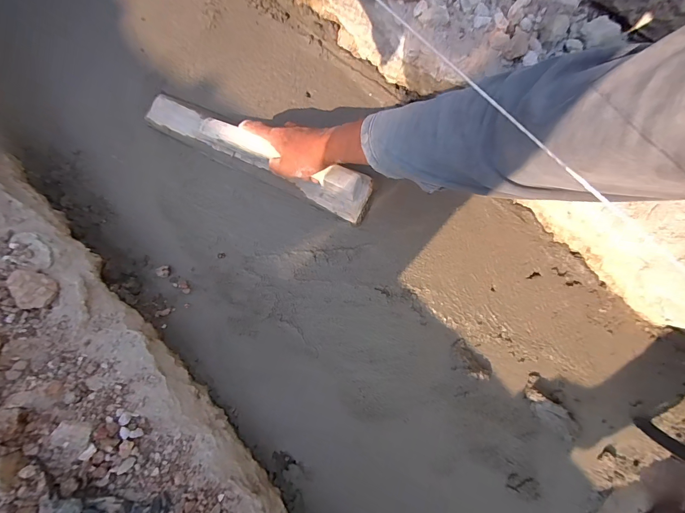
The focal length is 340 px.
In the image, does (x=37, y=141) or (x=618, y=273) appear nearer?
(x=618, y=273)

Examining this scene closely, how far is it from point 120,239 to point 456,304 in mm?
513

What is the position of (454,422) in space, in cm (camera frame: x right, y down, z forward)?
(15.3, 22.6, 46.5)

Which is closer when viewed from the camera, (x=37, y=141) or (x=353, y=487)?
(x=353, y=487)

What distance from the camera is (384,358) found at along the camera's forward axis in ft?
1.596

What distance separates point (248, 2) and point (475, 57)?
0.405 metres

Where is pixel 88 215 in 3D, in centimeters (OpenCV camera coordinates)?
(-38.8, -6.4, 52.2)

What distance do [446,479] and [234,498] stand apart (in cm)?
27.0

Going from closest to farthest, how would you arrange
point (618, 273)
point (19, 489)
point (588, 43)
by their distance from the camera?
point (19, 489)
point (588, 43)
point (618, 273)

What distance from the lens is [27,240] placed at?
41.6 cm

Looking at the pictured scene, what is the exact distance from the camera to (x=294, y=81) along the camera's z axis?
22.51 inches

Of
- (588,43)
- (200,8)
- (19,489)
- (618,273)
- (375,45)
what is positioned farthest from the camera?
(200,8)

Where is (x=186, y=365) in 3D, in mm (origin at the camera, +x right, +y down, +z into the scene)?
(-217, 152, 473)

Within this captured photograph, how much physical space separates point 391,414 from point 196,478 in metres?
0.248

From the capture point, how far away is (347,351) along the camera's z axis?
490 mm

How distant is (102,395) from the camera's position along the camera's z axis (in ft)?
1.276

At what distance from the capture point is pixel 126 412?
388 mm

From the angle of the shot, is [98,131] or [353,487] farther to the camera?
[98,131]

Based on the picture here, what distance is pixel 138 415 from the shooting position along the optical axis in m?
0.393

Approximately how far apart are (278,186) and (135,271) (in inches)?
9.68

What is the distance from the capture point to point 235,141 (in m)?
0.507

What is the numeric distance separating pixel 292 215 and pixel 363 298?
16.9 centimetres

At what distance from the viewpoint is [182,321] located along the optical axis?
493 mm
